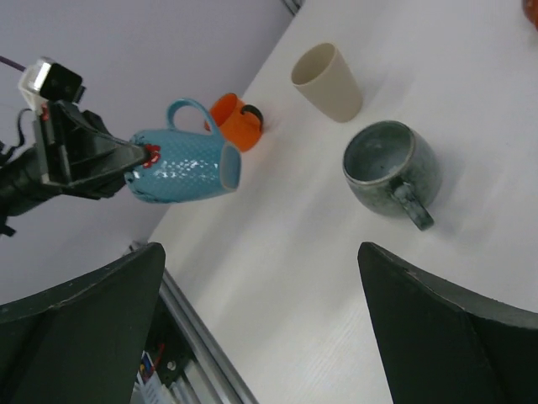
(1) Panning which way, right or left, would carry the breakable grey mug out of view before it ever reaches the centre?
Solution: left
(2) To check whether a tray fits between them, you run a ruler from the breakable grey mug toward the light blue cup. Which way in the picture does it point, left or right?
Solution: left
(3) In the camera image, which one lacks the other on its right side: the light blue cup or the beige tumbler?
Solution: the beige tumbler
